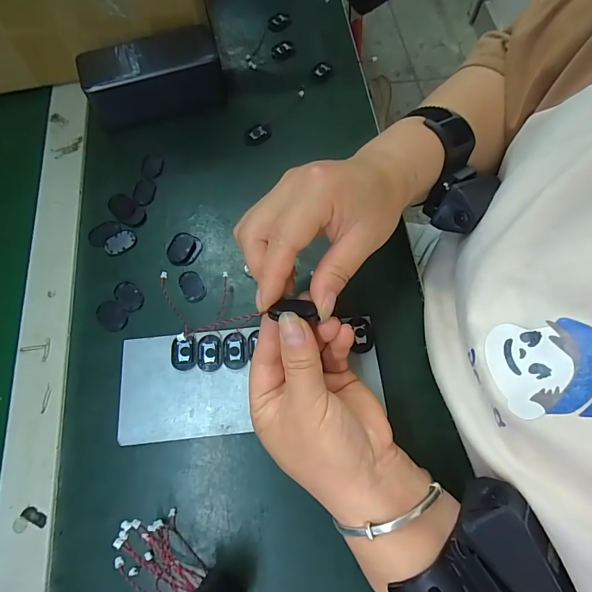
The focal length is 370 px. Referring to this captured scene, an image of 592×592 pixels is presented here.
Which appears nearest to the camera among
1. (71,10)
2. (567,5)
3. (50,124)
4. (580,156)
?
(580,156)

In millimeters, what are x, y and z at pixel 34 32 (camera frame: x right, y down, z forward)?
(-249, -251, 354)

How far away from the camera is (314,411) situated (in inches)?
7.81

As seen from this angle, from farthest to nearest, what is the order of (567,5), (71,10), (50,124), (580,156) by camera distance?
1. (50,124)
2. (71,10)
3. (567,5)
4. (580,156)

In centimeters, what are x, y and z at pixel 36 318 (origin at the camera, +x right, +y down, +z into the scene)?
(-21.6, 1.9, 30.9)

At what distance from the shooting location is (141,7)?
349 millimetres

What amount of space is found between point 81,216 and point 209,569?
304 millimetres

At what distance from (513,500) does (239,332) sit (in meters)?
0.20

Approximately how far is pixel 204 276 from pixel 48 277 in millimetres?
134

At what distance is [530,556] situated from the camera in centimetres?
17.2

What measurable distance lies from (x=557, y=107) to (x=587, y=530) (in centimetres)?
23.4

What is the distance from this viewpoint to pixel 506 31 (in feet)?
0.96

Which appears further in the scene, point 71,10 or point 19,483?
point 71,10

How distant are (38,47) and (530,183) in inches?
17.93

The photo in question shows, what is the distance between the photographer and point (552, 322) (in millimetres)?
203

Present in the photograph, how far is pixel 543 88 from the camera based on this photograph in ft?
0.82

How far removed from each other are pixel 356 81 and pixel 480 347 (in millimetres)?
335

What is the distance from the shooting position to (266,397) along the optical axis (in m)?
0.22

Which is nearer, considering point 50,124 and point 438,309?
point 438,309

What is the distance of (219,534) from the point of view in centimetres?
25.3

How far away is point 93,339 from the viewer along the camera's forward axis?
0.990ft

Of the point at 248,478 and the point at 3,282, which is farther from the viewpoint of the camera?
the point at 3,282

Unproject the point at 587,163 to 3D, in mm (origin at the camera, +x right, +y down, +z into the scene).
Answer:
(147, -67, 187)
